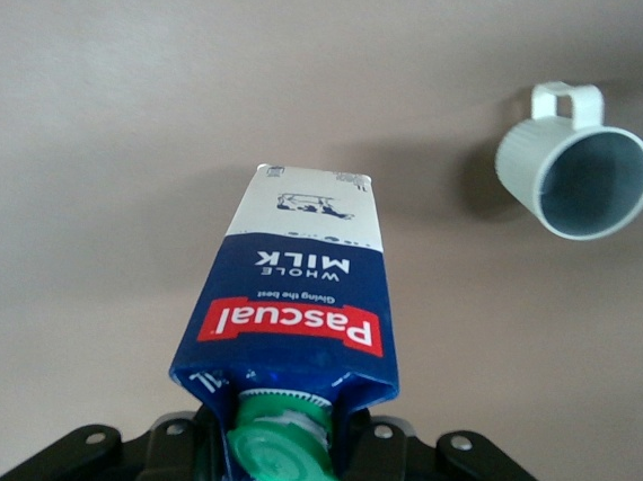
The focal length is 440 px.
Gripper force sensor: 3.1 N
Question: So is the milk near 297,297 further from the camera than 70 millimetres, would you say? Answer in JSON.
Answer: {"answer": true}

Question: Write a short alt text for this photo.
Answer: A carton of Pascual whole milk between black gripper fingers, with a white mug off to the right on a plain pale surface.

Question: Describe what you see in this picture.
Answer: A blue and white Pascual milk carton with a green cap appears upside down between two black gripper fingers, and a white mug lies on its side to the right against a plain beige-grey surface.

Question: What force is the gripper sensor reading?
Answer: The gripper force sensor reads 3.1 N.

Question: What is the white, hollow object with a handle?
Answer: It is a mug.

